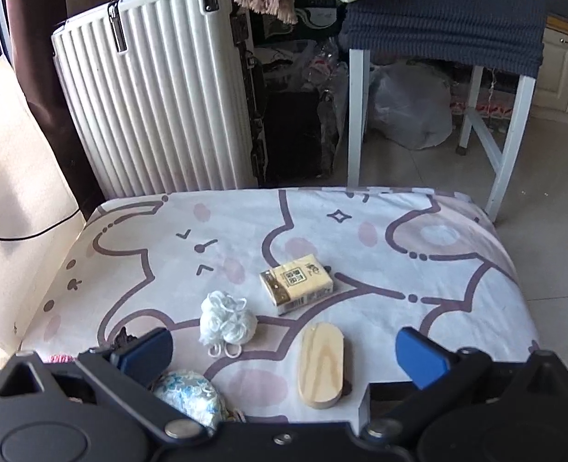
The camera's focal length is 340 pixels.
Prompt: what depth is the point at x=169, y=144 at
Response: 594 millimetres.

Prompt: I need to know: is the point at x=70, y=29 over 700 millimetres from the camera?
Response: Nope.

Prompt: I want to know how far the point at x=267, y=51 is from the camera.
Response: 984 millimetres.

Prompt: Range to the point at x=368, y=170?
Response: 953 millimetres.

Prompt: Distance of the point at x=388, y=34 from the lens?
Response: 507 millimetres.

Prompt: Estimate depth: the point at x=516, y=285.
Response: 414 millimetres.

